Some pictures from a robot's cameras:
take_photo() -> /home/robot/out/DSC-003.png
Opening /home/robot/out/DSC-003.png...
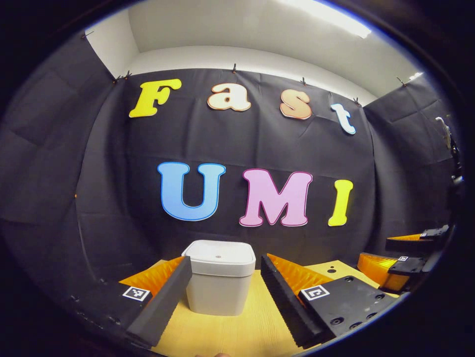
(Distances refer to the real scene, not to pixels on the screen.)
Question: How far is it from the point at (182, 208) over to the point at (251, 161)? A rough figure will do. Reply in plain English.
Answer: A string stretched from the point at (182, 208) to the point at (251, 161) would measure 429 mm.

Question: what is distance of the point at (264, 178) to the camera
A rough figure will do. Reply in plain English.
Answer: The point at (264, 178) has a depth from the camera of 748 mm.

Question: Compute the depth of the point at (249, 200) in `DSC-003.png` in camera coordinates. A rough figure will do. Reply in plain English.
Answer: The distance from the camera to the point at (249, 200) in `DSC-003.png` is 746 mm.

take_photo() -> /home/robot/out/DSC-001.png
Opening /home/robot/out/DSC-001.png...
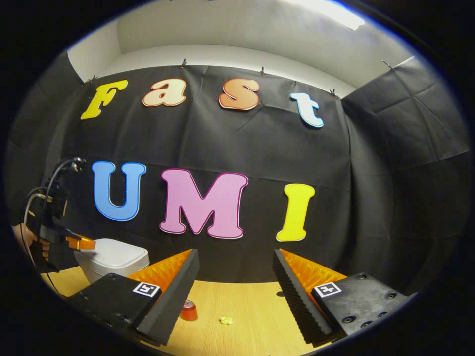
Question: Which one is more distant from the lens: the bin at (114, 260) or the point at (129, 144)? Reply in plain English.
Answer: Depth comparison of the bin at (114, 260) and the point at (129, 144): the farther is the point at (129, 144).

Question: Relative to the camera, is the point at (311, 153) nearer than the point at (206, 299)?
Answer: no

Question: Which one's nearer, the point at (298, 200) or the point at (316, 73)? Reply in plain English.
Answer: In the comparison between the point at (298, 200) and the point at (316, 73), the closer to the camera is the point at (298, 200).

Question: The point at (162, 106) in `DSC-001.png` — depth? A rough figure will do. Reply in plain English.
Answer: Looking through the camera, the point at (162, 106) in `DSC-001.png` is about 658 mm away.

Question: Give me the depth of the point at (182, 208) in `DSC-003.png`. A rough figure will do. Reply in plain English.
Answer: The point at (182, 208) in `DSC-003.png` has a depth from the camera of 720 mm.

